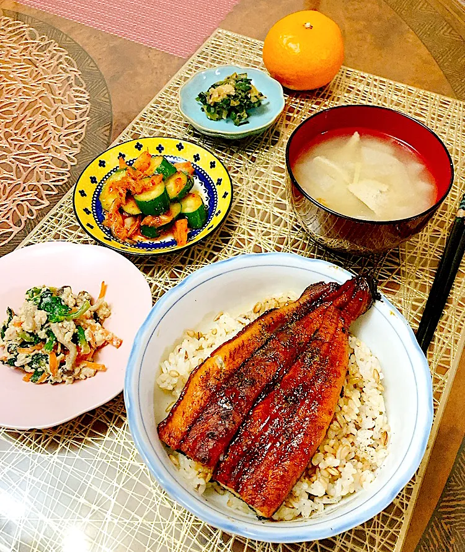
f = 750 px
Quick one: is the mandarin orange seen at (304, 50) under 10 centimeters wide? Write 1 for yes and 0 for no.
1
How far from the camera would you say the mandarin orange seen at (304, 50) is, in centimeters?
I'd estimate 64.5 centimeters.
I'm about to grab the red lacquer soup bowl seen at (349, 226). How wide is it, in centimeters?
Somewhere near 11.3 centimeters.
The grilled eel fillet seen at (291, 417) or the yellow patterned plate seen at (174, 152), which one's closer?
I'd say the grilled eel fillet.
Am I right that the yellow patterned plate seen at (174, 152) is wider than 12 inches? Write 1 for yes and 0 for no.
0
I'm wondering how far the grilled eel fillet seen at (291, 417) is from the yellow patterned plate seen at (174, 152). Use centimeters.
Roughly 27.6 centimeters.
